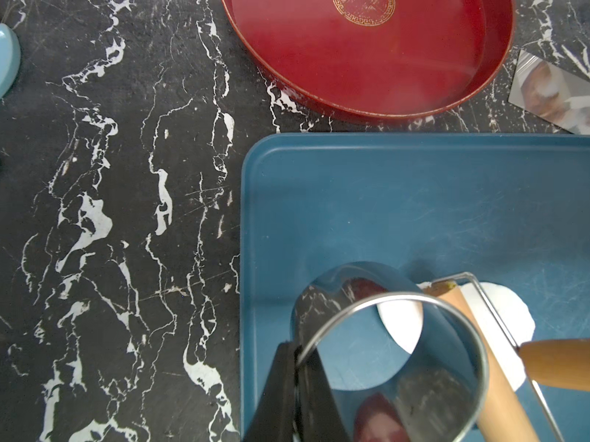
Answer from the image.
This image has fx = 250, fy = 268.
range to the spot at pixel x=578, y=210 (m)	0.227
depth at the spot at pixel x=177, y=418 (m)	0.174
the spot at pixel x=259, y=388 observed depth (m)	0.180
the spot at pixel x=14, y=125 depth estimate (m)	0.204
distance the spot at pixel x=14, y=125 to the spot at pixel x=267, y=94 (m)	0.209
